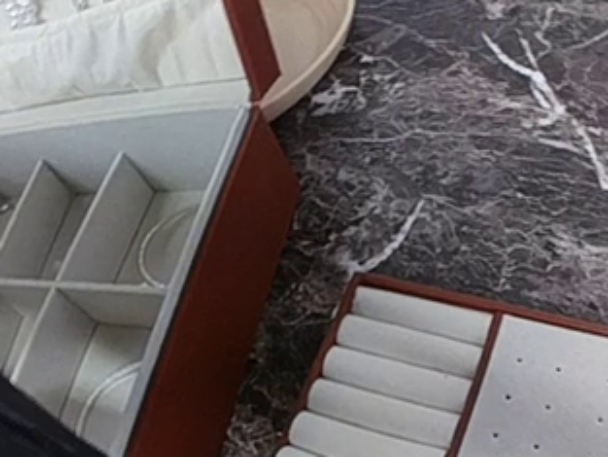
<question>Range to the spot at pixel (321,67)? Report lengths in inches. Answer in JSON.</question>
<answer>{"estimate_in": 13.6}</answer>
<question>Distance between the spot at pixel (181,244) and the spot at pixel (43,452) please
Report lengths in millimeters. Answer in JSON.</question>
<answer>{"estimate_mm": 244}</answer>
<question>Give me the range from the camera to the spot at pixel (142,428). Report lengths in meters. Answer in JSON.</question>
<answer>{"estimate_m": 0.211}</answer>
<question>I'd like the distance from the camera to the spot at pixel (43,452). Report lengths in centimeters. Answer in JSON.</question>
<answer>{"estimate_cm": 8.8}</answer>
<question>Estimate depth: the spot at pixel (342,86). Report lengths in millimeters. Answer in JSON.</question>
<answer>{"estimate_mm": 369}</answer>
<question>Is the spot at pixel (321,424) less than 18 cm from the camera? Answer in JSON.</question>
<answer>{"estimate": false}</answer>
